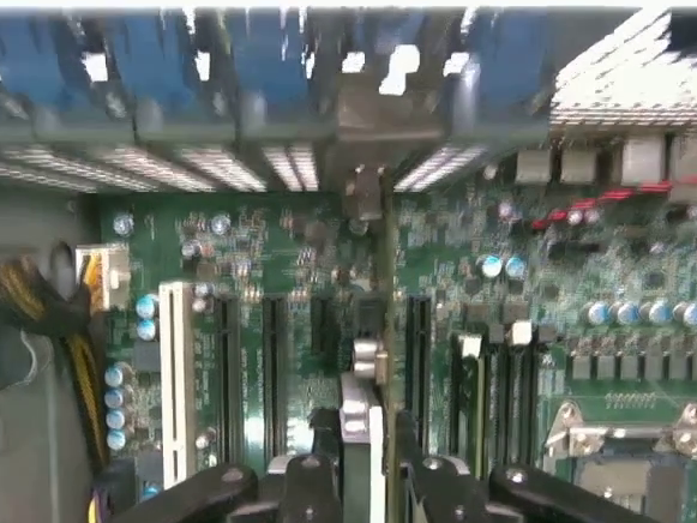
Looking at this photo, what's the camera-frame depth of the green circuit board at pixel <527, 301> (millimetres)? About 207 mm.
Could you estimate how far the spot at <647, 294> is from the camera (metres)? Maybe 0.209 m.
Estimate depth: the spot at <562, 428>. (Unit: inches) About 8.2 in.
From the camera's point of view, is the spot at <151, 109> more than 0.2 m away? No
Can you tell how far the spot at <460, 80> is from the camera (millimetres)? Close to 94 mm.
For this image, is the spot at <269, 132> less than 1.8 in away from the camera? No
